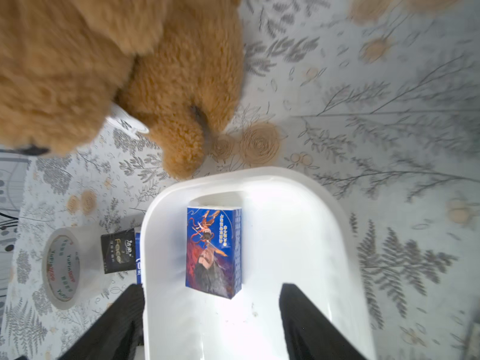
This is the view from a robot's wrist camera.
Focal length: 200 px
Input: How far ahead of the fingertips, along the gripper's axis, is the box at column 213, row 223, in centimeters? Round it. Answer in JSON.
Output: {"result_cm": 9}
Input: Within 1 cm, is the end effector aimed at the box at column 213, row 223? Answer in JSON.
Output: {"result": false}
